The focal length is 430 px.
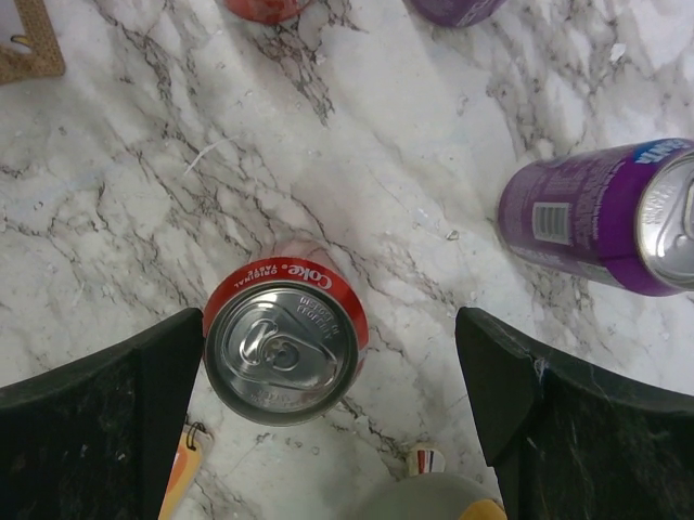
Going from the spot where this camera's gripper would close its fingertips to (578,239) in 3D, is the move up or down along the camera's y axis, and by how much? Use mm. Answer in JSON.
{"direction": "up", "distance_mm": 28}

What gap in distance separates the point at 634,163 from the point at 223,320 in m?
0.17

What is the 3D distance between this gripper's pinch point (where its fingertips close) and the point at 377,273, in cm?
12.0

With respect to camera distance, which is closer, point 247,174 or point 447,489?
point 447,489

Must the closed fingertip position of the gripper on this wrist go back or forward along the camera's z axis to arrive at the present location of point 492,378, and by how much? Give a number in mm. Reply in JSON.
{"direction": "back", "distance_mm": 35}

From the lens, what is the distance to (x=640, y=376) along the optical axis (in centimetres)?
29.5

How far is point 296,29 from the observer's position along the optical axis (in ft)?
0.79

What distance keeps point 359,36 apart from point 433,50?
4.4cm

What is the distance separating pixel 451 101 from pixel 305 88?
0.09m

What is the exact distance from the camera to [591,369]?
0.09 metres

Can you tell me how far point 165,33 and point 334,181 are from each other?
0.409 feet

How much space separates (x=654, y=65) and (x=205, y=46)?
0.27 meters

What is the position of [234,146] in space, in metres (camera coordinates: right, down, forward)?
(-0.066, -0.067, 0.248)

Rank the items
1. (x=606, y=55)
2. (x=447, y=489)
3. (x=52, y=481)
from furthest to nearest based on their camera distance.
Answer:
(x=606, y=55) → (x=447, y=489) → (x=52, y=481)

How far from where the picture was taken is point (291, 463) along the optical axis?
0.28 meters

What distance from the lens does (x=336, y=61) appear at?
0.807 ft

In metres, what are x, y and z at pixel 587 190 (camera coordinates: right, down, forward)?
(0.101, -0.030, 0.179)

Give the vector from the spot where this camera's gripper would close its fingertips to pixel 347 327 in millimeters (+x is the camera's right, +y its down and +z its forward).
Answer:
(6, 5, 3)

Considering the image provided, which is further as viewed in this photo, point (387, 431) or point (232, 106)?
point (387, 431)

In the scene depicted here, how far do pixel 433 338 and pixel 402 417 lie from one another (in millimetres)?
57

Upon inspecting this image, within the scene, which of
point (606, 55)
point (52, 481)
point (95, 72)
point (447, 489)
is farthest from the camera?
point (606, 55)

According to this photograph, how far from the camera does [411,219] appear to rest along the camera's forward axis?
26.4cm

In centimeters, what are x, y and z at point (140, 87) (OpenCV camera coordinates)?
(-11.8, -9.9, 23.8)

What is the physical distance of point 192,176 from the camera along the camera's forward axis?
24.8cm

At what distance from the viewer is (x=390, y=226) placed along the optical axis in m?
0.26

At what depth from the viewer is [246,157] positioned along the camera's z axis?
24.9 cm

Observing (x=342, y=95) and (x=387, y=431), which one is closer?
(x=342, y=95)
